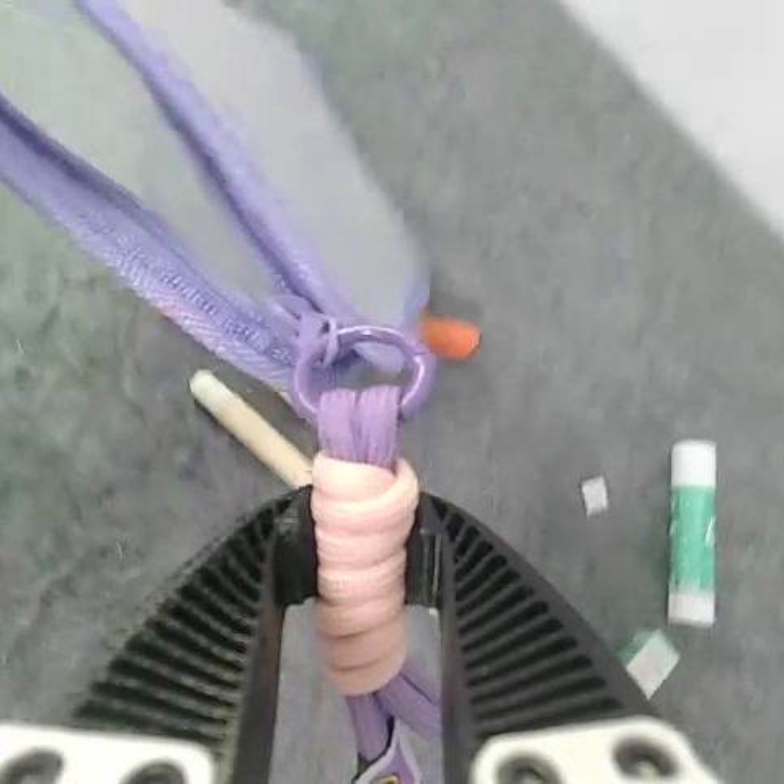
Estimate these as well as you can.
Longest side of the green glue stick at (691, 531) — how long?
Answer: 84 mm.
